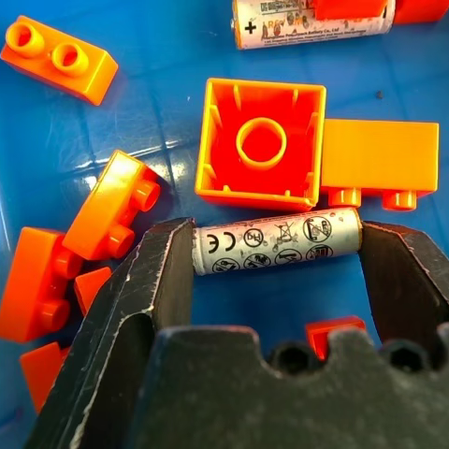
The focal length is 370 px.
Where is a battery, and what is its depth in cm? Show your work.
Pixel: (311, 236)
Opposite edges: (192, 253), (360, 229)
Size in pixels = √((360 − 192)² + (253 − 229)²) = 170 px
Actual size ≈ 4.8 cm
Depth = focal length × actual size ÷ size in pixels = 370 × 4.8 ÷ 170 = 10.4 cm
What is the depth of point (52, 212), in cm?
11.5
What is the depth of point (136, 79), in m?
0.120
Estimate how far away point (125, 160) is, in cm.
10.2
